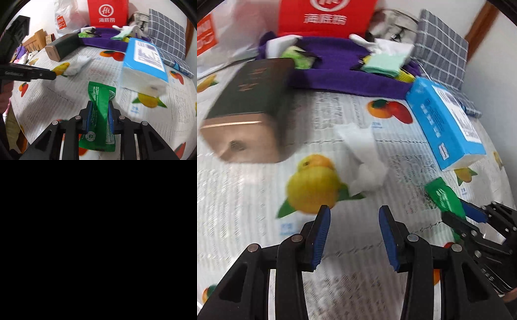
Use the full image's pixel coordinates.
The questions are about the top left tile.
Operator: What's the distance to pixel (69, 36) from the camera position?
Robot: About 22 centimetres.
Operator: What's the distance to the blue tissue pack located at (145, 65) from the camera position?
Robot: About 11 centimetres.
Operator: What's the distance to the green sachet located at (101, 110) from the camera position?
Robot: About 11 centimetres.
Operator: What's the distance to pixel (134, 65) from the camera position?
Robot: About 11 centimetres.
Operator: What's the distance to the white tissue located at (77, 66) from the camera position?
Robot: About 19 centimetres.
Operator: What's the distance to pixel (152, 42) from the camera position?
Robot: About 23 centimetres.
